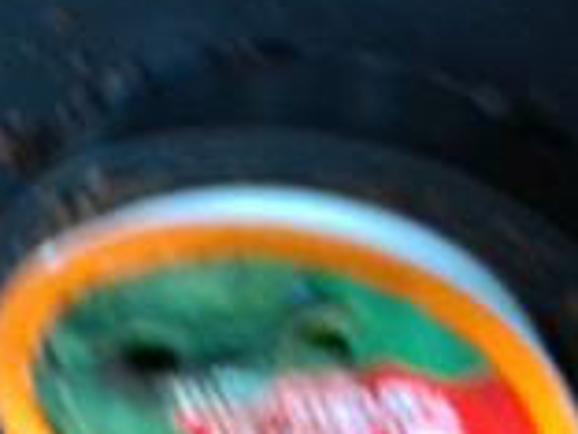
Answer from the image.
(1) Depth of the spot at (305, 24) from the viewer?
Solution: 81 mm
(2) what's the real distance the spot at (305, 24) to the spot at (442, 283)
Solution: 21 mm
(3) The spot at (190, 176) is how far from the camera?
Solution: 83 mm
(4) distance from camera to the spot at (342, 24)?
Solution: 81 mm
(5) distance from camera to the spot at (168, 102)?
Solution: 85 mm
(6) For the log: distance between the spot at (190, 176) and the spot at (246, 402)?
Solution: 21 mm
